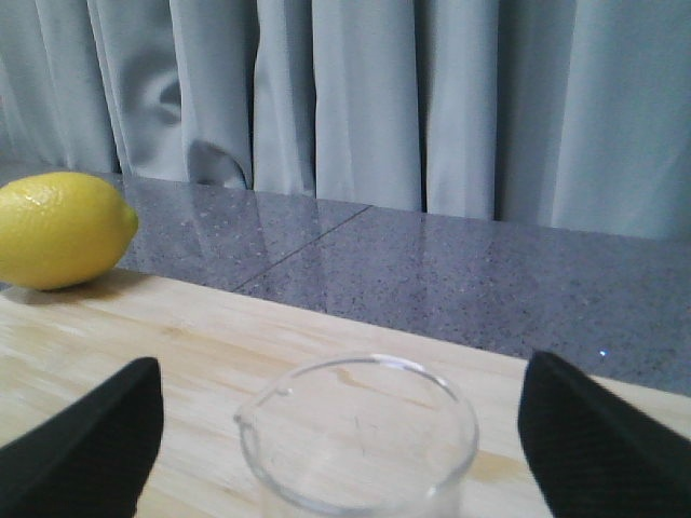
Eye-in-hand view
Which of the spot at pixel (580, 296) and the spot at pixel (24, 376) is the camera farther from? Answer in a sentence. Comparing how far the spot at pixel (580, 296) and the spot at pixel (24, 376) are from the camera, the farther is the spot at pixel (580, 296).
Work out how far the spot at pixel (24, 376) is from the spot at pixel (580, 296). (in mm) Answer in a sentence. The actual distance between the spot at pixel (24, 376) and the spot at pixel (580, 296) is close to 304 millimetres.
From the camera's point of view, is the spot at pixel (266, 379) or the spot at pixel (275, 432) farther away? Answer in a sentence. Of the two, the spot at pixel (275, 432) and the spot at pixel (266, 379), the farther is the spot at pixel (266, 379).
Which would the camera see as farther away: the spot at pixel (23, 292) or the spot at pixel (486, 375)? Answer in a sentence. Seen from the camera, of the spot at pixel (23, 292) and the spot at pixel (486, 375) the further one is the spot at pixel (23, 292).
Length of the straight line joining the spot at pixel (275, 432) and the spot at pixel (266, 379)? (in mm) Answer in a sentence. The Euclidean distance from the spot at pixel (275, 432) to the spot at pixel (266, 379) measures 35 millimetres.
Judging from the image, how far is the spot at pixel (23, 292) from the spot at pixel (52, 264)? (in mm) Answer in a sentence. The segment joining the spot at pixel (23, 292) and the spot at pixel (52, 264) has a length of 41 millimetres.
